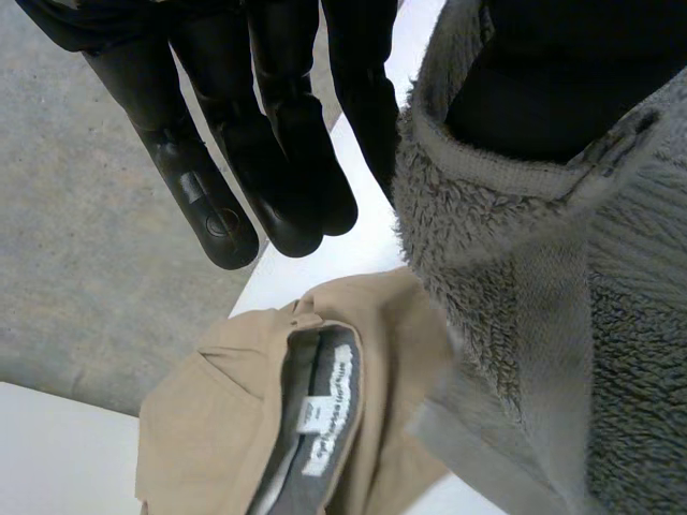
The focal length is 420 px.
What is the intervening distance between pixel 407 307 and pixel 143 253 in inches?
16.84

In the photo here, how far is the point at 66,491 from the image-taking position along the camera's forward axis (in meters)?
0.443

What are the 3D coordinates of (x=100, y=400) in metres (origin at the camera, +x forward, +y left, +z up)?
(0.567, 0.331, -0.190)

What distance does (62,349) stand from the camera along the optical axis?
21.08 inches

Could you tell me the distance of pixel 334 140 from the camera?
0.552 meters

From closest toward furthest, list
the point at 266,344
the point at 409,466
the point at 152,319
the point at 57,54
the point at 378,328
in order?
the point at 409,466
the point at 378,328
the point at 266,344
the point at 57,54
the point at 152,319

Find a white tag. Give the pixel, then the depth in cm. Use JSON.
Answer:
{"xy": [326, 413], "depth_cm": 22.3}

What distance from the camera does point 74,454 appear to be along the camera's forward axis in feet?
1.589

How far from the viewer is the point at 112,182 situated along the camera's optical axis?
1.670 feet

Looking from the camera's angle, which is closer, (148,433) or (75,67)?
(148,433)

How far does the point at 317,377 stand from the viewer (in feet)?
0.800

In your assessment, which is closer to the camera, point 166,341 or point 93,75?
point 93,75

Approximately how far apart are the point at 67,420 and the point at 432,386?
515 mm

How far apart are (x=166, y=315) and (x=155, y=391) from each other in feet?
0.790

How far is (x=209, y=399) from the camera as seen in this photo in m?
0.292

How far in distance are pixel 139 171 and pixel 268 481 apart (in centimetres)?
43.2

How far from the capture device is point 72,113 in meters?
0.477

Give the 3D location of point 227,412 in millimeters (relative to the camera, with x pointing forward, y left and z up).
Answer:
(272, 76, -98)
